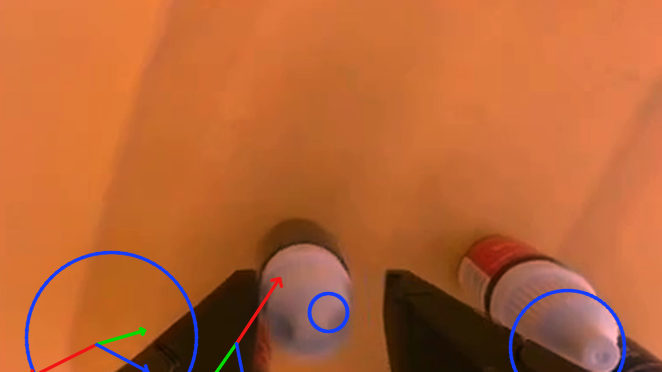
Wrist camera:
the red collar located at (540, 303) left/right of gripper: Right
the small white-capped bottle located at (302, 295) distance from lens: 0.10m
